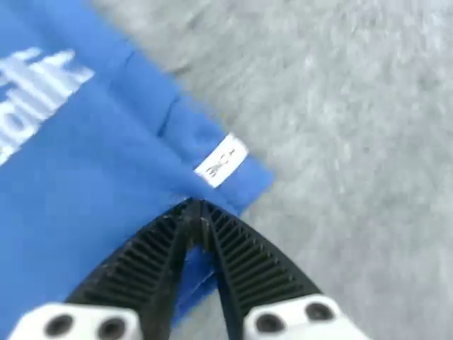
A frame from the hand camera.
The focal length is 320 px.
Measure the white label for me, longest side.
2.1 centimetres
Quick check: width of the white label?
1.1 centimetres
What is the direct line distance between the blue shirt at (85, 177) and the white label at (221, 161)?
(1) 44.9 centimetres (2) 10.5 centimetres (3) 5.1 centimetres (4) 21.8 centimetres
(3)
